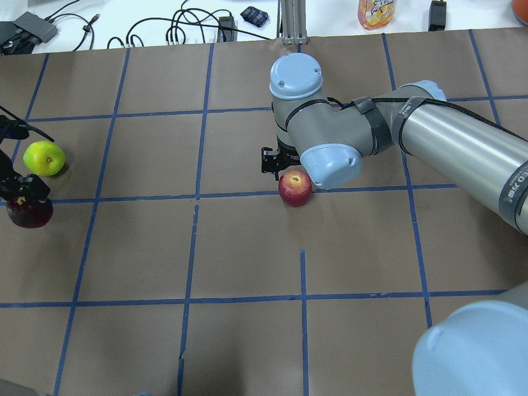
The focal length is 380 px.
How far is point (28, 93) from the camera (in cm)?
105.2
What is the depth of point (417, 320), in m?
0.75
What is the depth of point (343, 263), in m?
0.81
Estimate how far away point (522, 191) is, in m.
0.35
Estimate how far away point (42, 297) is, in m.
0.81
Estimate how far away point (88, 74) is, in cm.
107.3
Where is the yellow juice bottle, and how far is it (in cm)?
(372, 15), 114.5 cm
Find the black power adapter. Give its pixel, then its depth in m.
(437, 16), 1.153 m
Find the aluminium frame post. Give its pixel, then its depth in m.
(291, 26), 1.007 m
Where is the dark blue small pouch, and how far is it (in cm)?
(256, 17), 120.7 cm
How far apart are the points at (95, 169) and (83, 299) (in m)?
0.32
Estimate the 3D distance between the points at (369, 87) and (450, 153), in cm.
61.8
